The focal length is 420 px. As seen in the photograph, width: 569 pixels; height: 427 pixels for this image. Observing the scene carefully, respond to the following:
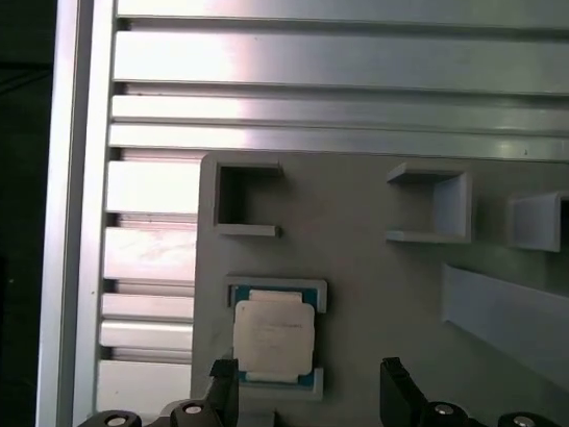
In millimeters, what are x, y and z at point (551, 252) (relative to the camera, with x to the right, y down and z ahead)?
(153, 22, 234)

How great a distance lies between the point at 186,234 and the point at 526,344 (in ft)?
0.590

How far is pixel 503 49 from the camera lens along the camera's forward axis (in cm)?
24.4

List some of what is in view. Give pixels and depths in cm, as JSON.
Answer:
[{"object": "cpu", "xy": [274, 337], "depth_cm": 22.1}]

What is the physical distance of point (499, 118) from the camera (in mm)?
243

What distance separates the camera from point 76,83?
0.250 m

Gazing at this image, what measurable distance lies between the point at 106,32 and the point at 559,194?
0.266m

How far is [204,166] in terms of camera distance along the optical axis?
0.795 feet

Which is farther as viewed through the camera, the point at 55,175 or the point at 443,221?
the point at 55,175

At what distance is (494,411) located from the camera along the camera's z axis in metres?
0.233

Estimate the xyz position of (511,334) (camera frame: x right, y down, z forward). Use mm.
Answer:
(89, 48, 162)

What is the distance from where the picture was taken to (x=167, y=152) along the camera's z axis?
0.251m

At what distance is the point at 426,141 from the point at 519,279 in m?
0.095

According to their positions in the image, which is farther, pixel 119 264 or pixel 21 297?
pixel 21 297

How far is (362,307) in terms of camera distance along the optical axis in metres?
0.236

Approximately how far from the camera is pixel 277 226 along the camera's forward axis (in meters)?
0.238

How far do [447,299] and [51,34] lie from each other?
127.7 centimetres

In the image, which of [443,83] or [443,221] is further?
[443,83]
